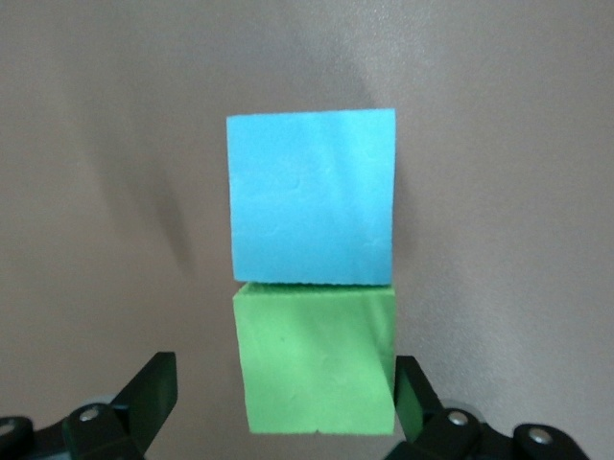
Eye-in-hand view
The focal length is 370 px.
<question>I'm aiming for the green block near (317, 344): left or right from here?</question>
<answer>Right, as far as I can tell.</answer>
